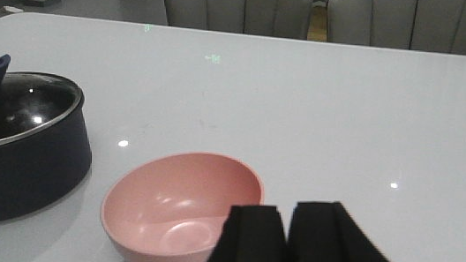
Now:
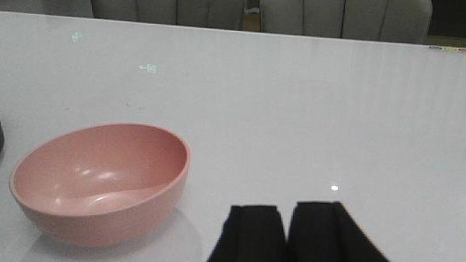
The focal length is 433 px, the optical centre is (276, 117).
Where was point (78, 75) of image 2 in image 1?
[156, 89]
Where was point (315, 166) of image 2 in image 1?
[384, 200]
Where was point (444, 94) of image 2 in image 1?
out of view
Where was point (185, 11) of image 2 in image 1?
[253, 14]
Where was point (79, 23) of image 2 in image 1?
[156, 32]
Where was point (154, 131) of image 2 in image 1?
[228, 162]
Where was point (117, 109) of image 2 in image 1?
[191, 127]
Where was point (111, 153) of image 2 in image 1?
[188, 181]
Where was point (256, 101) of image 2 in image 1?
[324, 123]
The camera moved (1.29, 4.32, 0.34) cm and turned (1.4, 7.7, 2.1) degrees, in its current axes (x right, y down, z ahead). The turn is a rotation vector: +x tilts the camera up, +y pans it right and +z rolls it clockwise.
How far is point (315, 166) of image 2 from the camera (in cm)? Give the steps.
Same point in image 1: (384, 200)
Lens distortion: small
With the camera's turn undone = (384, 200) rotated by (-1.4, -7.7, -2.1) degrees = (327, 206)
Parallax in y = 206 - 166 = 40 px
Pixels from centre = 206 - 117 = 89 px
Depth = (focal length × move down - pixels from centre × move ahead) / parallax = (433 × 4.32 - 89 × 0.34) / 40 = (1870.56 - 30.26) / 40 = 1840.3 / 40 = 46.0 cm
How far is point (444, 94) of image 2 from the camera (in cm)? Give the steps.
Same point in image 1: out of view, so can't triangulate
Estimated depth ≈ 65.3 cm
